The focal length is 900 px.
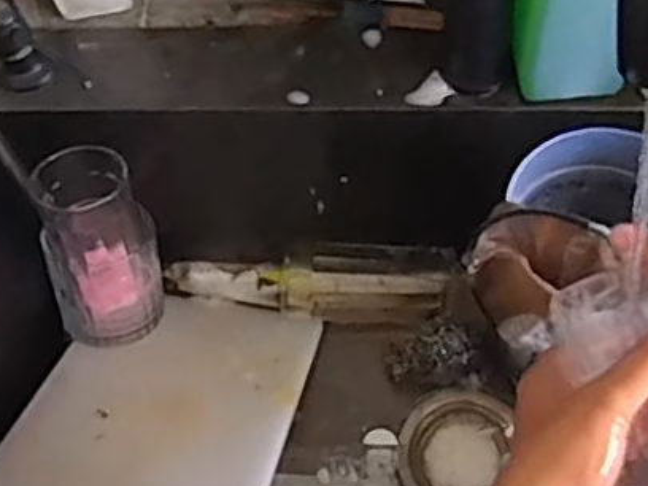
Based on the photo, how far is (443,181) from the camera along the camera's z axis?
91.1cm

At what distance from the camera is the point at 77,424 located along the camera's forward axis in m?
0.649

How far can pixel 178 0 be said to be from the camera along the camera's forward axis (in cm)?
68.0

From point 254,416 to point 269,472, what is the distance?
0.161 feet

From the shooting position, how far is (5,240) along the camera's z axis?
0.688 metres

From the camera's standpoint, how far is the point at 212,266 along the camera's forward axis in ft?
2.638

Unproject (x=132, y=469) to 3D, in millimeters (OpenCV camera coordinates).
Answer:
(-129, 154, 620)

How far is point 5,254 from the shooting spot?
68.8 centimetres

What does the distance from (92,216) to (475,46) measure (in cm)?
30.1

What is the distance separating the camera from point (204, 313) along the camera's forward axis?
76.5 centimetres

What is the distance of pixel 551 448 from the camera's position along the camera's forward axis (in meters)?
0.378

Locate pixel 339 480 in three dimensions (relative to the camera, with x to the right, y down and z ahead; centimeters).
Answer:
(1.2, 16.8, 63.9)

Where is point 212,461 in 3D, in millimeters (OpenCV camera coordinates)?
(-77, 152, 633)

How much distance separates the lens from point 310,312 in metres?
0.752

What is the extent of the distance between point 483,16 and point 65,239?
13.17 inches
